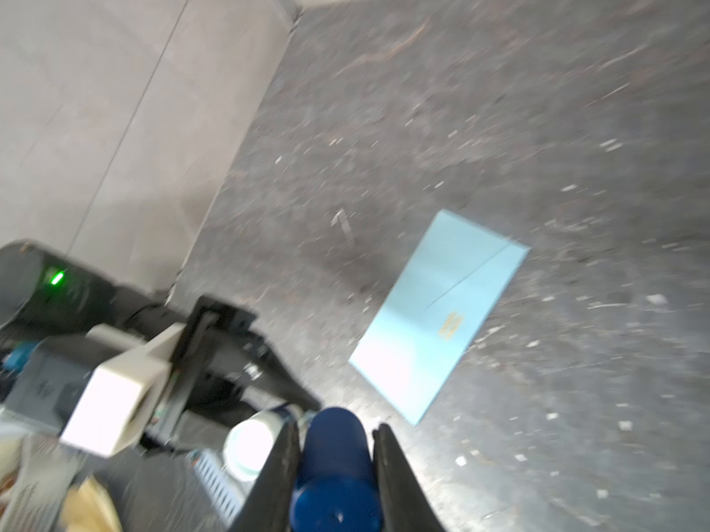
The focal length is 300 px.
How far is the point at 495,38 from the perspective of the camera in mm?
416

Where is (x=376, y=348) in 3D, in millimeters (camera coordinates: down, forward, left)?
(100, 385, -26)

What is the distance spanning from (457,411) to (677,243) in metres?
0.244

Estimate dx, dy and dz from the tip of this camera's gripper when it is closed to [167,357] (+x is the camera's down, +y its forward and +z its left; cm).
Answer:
(0.3, 8.5, 11.1)

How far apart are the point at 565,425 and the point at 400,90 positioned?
17.97 inches

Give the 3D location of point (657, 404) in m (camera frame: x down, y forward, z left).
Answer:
(0.107, 0.259, -0.247)

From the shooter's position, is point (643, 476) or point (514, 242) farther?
point (514, 242)

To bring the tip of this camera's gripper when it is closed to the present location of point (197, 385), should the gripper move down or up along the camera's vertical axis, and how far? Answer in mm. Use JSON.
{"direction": "down", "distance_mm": 22}

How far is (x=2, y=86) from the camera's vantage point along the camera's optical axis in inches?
17.07

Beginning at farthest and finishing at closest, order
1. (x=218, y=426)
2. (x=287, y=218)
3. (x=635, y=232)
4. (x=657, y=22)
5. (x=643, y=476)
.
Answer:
(x=287, y=218), (x=657, y=22), (x=635, y=232), (x=643, y=476), (x=218, y=426)

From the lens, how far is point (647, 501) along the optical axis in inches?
9.77

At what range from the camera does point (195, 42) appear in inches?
23.87

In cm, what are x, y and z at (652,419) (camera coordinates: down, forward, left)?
(11.8, 25.8, -24.3)

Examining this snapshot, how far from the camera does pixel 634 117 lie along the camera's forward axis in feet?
1.041

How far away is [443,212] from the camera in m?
0.390

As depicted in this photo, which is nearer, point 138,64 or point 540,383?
point 540,383

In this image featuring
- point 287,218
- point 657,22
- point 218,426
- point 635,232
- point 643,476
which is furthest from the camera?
point 287,218

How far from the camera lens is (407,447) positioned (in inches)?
13.39

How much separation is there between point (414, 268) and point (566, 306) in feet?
0.523

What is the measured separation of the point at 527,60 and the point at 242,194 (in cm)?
51.6

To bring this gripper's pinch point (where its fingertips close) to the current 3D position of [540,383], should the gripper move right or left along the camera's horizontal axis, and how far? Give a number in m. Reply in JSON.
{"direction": "right", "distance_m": 0.185}

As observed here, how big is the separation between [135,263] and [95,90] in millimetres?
331

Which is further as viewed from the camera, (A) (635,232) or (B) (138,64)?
(B) (138,64)

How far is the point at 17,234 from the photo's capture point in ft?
1.639

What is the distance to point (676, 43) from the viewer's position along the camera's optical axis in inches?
12.46

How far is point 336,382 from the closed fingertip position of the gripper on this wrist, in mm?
324

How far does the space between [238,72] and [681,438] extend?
0.887 meters
